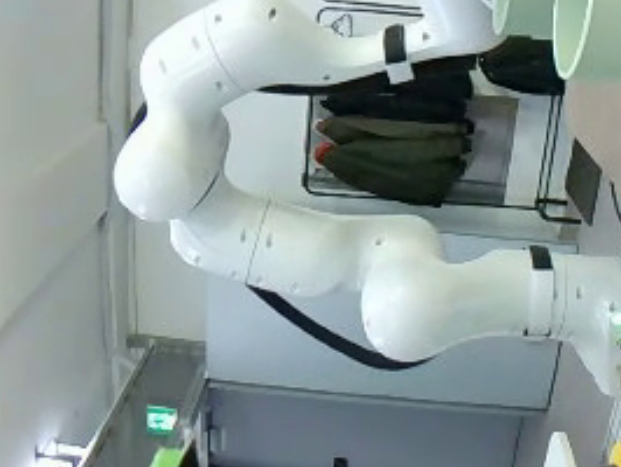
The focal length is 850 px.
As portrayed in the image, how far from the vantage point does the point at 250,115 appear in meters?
4.64

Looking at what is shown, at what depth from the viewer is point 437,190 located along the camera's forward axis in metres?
4.19

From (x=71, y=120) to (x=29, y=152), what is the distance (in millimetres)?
497

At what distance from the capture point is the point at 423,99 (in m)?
4.13

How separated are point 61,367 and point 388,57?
12.830 ft

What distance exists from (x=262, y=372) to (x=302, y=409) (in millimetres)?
330

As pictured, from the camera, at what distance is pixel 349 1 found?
14.360ft

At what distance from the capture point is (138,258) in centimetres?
531.0

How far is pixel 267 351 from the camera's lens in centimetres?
505.0

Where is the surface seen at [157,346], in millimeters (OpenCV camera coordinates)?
(-1012, 738, 5478)

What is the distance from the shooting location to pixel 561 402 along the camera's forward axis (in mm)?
4518

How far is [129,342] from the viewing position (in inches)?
214.52

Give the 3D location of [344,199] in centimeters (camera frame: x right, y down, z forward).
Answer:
(18.0, -18.1, 454.3)

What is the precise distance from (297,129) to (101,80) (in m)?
1.13

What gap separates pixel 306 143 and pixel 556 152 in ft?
4.36

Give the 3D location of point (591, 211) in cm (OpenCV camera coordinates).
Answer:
(144.5, -11.5, 419.6)

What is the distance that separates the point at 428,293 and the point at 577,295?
0.18 m

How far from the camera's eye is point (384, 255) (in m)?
0.98
